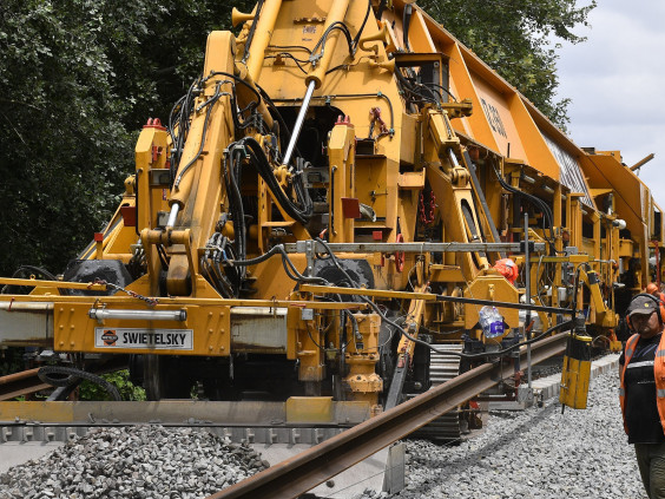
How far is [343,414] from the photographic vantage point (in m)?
7.57

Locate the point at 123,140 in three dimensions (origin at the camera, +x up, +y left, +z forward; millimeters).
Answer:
(1388, 2677, 14984)

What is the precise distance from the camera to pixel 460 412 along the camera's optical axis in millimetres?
9785

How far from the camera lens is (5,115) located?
46.7ft

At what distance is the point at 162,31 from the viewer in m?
18.7

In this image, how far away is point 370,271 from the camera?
861 centimetres

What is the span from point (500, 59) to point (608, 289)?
6.30 metres

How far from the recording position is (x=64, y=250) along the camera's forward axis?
53.8ft

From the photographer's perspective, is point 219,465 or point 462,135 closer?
point 219,465

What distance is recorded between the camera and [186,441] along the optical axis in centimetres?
727

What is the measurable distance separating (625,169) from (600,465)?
13.0 m

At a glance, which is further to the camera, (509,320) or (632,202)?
(632,202)

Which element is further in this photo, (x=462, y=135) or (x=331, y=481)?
(x=462, y=135)

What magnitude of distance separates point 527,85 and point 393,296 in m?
18.3

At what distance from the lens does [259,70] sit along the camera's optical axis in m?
10.4

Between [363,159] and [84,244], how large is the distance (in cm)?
762

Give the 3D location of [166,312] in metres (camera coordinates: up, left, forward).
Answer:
(-0.40, 1.07, 7.58)

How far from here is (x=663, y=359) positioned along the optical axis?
6.62 meters

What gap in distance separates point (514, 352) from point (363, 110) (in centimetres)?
246

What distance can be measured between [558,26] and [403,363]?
21.2m

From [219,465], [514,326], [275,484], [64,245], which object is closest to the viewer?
[275,484]

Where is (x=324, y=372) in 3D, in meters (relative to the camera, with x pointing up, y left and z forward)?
(-0.82, 0.05, 7.92)

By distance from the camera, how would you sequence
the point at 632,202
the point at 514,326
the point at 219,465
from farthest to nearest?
the point at 632,202 → the point at 514,326 → the point at 219,465
